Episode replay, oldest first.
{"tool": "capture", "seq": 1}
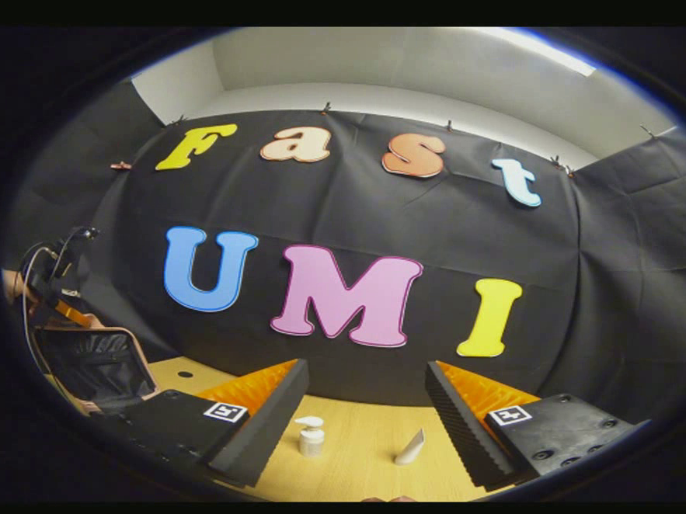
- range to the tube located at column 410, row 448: 30 cm
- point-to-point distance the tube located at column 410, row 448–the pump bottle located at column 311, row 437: 21 cm
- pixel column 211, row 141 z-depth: 67 cm
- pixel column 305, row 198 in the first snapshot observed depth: 71 cm
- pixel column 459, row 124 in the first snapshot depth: 76 cm
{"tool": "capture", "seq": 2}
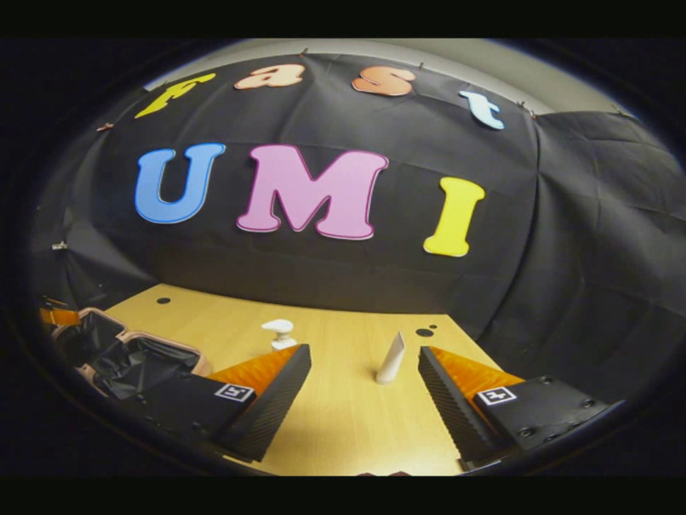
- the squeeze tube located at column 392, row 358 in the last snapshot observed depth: 36 cm
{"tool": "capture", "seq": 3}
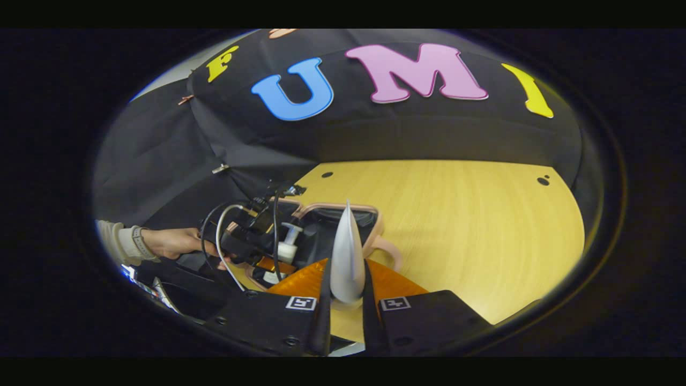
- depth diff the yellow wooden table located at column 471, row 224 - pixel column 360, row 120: -24 cm
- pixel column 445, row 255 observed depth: 27 cm
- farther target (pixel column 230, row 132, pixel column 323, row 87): Pixel column 230, row 132
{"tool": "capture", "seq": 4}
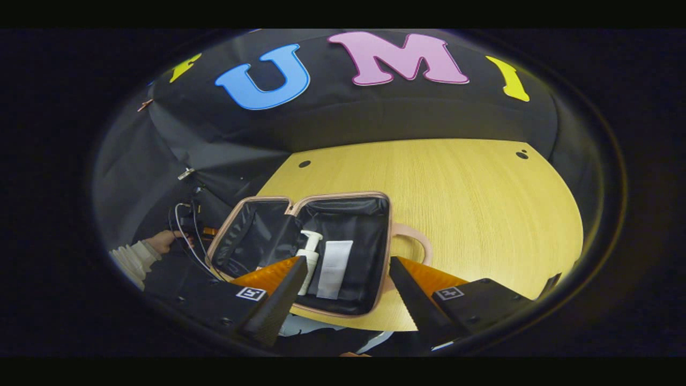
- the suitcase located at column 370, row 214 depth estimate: 37 cm
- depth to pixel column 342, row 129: 59 cm
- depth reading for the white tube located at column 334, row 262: 31 cm
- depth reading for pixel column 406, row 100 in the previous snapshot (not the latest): 40 cm
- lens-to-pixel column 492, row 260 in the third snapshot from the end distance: 67 cm
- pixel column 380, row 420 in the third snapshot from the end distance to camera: 27 cm
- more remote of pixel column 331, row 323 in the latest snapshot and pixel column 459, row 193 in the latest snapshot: Pixel column 459, row 193 in the latest snapshot
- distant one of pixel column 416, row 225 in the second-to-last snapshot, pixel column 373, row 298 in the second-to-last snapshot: Pixel column 416, row 225 in the second-to-last snapshot
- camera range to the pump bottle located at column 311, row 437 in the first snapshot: 34 cm
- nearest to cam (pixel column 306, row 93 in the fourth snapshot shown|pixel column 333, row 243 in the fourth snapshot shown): Pixel column 333, row 243 in the fourth snapshot shown
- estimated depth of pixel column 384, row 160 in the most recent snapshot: 54 cm
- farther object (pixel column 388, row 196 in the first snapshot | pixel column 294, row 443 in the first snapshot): Pixel column 388, row 196 in the first snapshot
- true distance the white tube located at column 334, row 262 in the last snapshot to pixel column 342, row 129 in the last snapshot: 56 cm
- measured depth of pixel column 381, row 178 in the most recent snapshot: 49 cm
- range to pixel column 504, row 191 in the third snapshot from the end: 58 cm
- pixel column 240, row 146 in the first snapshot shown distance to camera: 71 cm
